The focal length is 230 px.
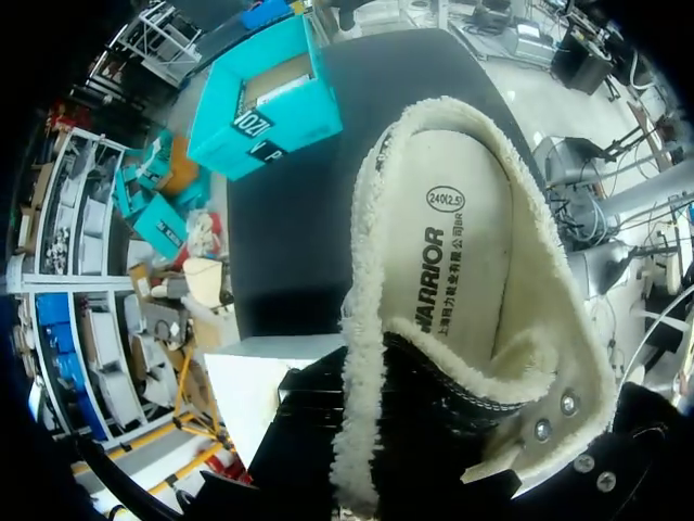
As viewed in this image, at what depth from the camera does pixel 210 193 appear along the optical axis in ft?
4.526

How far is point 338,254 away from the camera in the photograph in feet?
1.324

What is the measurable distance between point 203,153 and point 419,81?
0.483m

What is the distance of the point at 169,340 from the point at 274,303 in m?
1.364

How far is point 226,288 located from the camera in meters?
1.241

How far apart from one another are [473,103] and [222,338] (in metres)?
1.736

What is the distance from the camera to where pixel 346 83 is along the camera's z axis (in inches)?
16.39

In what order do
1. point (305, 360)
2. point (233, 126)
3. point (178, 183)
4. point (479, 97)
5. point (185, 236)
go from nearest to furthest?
point (305, 360)
point (233, 126)
point (479, 97)
point (178, 183)
point (185, 236)

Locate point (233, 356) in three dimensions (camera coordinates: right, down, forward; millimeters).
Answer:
(-180, 133, 291)

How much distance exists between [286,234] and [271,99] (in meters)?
0.256

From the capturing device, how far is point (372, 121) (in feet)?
1.306

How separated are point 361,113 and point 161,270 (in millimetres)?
1727

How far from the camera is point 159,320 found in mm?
1100

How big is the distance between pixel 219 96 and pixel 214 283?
1.086m

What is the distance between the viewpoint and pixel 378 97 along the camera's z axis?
39.7 centimetres

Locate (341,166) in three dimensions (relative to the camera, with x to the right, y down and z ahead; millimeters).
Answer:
(-24, -193, 409)

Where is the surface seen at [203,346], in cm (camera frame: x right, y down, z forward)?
(-111.9, 58.7, 136.4)

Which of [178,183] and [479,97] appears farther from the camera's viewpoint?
[178,183]

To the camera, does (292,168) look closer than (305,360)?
No

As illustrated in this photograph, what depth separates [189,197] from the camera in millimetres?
1242

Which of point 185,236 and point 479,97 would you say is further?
point 185,236

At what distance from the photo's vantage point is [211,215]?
134.0 cm

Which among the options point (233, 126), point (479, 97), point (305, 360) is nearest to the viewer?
point (305, 360)
